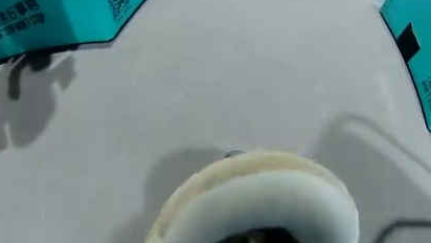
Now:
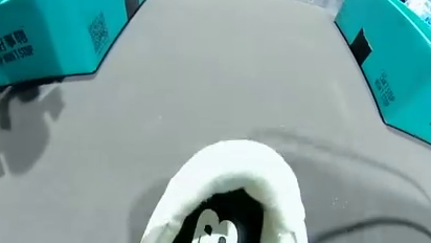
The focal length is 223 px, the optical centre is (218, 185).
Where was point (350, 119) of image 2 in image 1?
[395, 119]
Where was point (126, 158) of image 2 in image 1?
[135, 137]
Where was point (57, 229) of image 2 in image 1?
[53, 212]
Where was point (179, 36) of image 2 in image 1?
[210, 6]
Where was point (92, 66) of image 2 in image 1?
[109, 34]
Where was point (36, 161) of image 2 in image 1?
[39, 135]
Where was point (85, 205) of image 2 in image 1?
[84, 188]
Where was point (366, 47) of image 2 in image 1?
[414, 44]
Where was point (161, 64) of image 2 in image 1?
[187, 34]
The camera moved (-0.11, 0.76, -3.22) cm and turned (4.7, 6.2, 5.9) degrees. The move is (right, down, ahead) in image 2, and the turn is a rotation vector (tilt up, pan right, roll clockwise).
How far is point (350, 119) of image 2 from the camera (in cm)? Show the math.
In image 1: (395, 119)
Lens distortion: too large to triangulate
Depth by eye ≈ 23.8 cm
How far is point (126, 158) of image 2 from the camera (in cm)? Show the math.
In image 1: (135, 137)
Lens distortion: too large to triangulate
Depth by eye ≈ 18.9 cm
